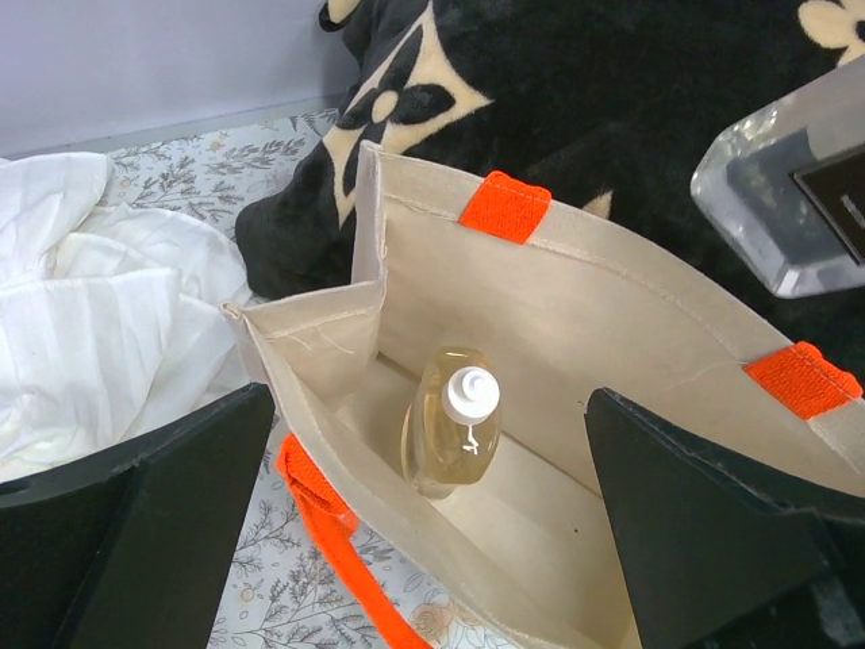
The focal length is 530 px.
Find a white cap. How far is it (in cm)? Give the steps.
Location: (469, 395)
Endpoints: (454, 421), (487, 371)
Size in the image = √((487 - 454)² + (421 - 371)²) = 60 px
Actual size ≈ 3.3 cm
Depth = focal length · actual size / size in the image = 530 · 3.3 / 60 = 29.1 cm
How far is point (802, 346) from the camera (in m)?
0.26
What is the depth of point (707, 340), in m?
0.29
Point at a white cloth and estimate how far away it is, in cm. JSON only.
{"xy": [118, 338], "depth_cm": 41.9}
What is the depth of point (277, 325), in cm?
23.2
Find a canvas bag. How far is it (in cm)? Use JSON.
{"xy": [577, 307], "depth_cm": 32.0}
